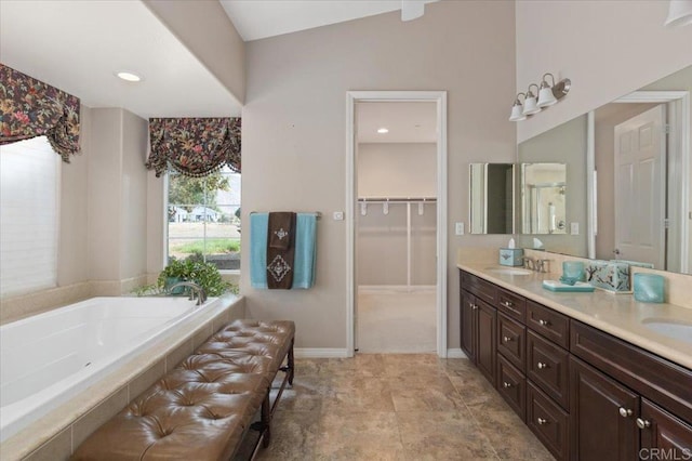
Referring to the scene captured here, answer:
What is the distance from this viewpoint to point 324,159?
310 centimetres

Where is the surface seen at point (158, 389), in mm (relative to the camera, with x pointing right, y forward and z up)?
(-797, 1448, -673)

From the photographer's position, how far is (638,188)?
1.80 meters

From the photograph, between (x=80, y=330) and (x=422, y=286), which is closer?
(x=80, y=330)

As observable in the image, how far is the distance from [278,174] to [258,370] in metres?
1.89

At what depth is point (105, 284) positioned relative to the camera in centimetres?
311

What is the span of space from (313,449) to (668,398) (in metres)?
1.54

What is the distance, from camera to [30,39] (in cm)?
196

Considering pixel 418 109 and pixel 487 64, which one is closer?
pixel 487 64

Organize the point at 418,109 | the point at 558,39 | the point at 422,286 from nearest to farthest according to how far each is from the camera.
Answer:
the point at 558,39 < the point at 418,109 < the point at 422,286

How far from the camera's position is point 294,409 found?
219 cm

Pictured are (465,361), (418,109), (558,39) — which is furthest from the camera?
(418,109)

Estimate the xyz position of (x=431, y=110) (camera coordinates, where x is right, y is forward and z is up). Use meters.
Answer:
(1.09, 4.31, 1.51)

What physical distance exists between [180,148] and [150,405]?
277 centimetres

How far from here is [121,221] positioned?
3.17 m

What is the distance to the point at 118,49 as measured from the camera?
6.86 ft

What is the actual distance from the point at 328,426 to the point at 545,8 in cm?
339

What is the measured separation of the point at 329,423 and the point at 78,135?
3.09m

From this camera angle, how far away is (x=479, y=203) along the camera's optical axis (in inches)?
122

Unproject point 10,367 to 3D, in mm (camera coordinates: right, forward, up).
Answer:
(-1972, 2002, -803)

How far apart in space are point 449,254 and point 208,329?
209 centimetres

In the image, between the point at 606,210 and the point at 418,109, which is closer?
the point at 606,210

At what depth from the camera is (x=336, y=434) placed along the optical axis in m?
1.95
